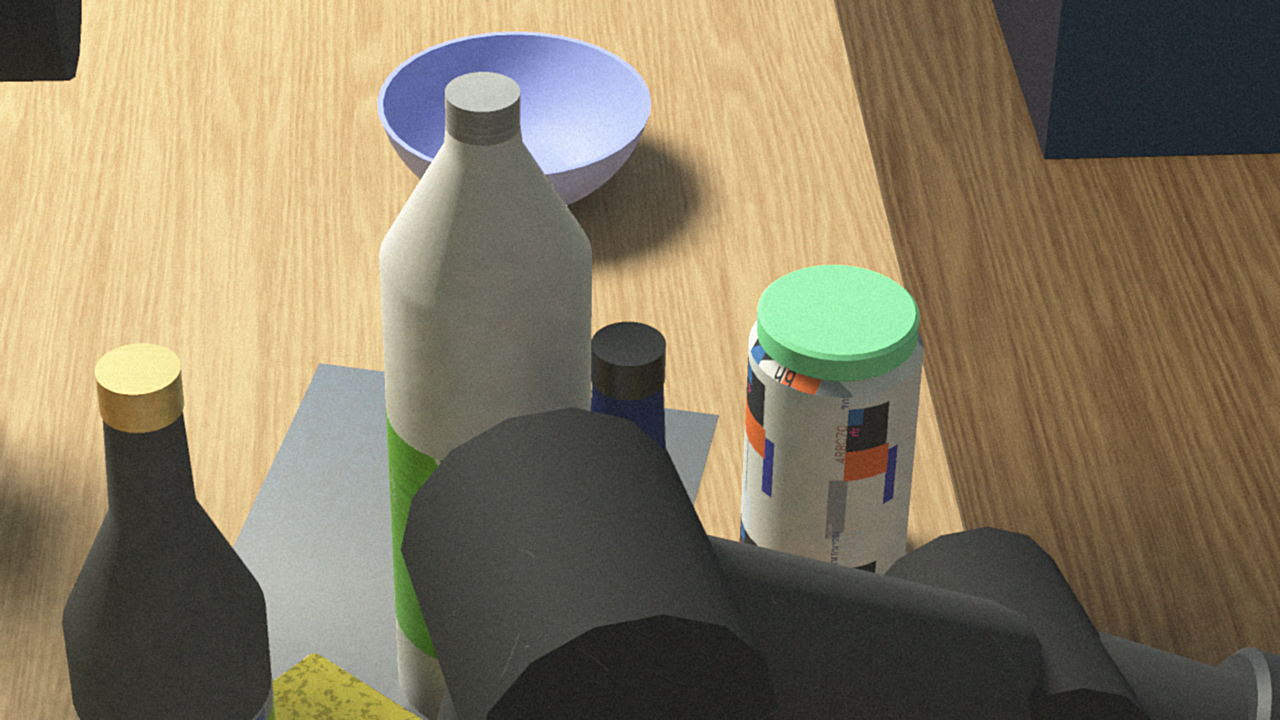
Give me the range from the camera to the bowl at pixel (556, 101).
A) 17.3 ft
B) 30.4 ft
C) 5.6 ft
D) 9.9 ft
=> C) 5.6 ft
Say the depth of the jar at pixel (832, 417).
A) 8.1 ft
B) 4.3 ft
=> B) 4.3 ft
Between the bottle at pixel (161, 572) and pixel (586, 125), how much farther out is the latter?
A) 9.8 ft
B) 3.5 ft
C) 2.1 ft
D) 5.8 ft
=> C) 2.1 ft
How far away from the viewer does pixel (357, 701) sit?
A) 4.3 ft
B) 2.4 ft
C) 13.6 ft
D) 7.6 ft
=> A) 4.3 ft
